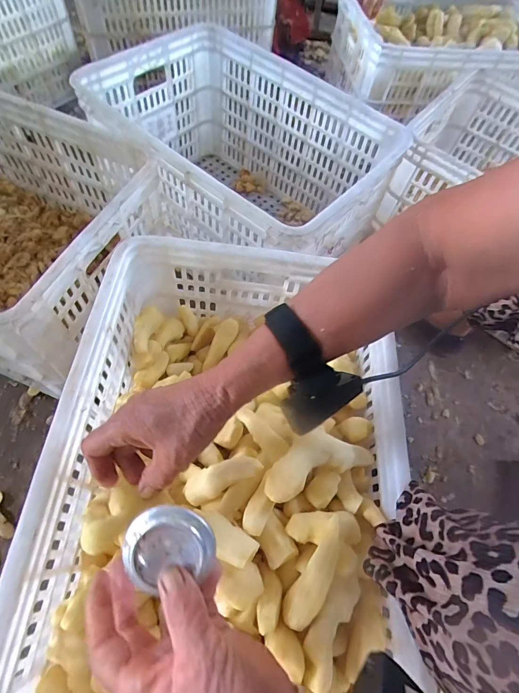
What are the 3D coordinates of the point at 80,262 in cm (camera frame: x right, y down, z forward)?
(-23.3, -10.9, 47.6)

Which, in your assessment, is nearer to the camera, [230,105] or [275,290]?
[275,290]

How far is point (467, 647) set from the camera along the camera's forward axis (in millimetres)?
209

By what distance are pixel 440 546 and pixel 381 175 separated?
1.835ft

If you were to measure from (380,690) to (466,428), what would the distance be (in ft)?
1.941

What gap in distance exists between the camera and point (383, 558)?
1.012ft

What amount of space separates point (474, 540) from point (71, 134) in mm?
735

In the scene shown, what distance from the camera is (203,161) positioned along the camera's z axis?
1000 mm

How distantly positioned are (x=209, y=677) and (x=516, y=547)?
0.643 feet

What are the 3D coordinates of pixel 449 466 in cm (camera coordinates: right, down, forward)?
(34.8, 21.9, 67.1)

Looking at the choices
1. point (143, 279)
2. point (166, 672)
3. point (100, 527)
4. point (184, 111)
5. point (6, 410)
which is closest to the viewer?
point (166, 672)

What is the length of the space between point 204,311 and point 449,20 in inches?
52.02

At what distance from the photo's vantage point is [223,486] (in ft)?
1.234

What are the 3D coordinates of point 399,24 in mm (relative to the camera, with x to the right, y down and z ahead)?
(445, -1021, 1163)

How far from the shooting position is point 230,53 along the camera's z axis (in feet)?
2.616

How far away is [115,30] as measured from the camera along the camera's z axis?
36.81 inches

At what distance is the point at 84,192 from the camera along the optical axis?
2.302ft

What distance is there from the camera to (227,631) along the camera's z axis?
232mm

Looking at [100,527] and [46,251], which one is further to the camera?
[46,251]

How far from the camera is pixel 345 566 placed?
346mm

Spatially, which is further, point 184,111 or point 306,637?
point 184,111

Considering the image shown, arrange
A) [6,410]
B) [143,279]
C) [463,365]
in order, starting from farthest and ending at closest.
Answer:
[463,365], [6,410], [143,279]

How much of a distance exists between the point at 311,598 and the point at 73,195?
2.538 feet
